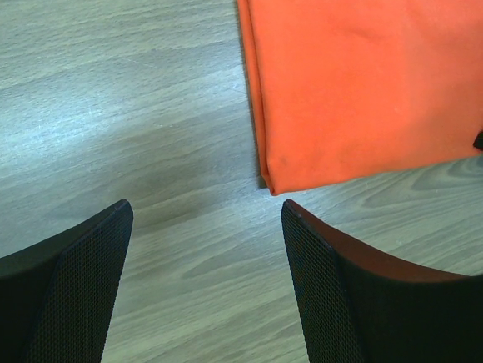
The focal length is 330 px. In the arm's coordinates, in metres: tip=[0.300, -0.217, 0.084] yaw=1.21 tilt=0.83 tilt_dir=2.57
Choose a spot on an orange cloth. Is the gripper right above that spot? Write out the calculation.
Orange cloth: pixel (363, 52)
Going straight down, the gripper lands at: (186, 188)
Offset right in the picture ≈ 0.116 m
Offset up in the picture ≈ 0.090 m
Picture right, in the arm's axes = (cos(yaw), sin(yaw)) = (cos(1.21), sin(1.21)) = (0.353, 0.936)
Picture up, in the arm's axes = (-sin(yaw), cos(yaw)) = (-0.936, 0.353)
Move = offset right * picture right + offset up * picture up = 0.116 * (0.353, 0.936) + 0.090 * (-0.936, 0.353) = (-0.043, 0.140) m
Goal = tip + move = (0.300, -0.217) + (-0.043, 0.140) = (0.257, -0.077) m
Length of the move = sqrt((-0.043)^2 + 0.140^2) = 0.146 m
Lined up (within 0.02 m)? 0.146 >= 0.02, so no
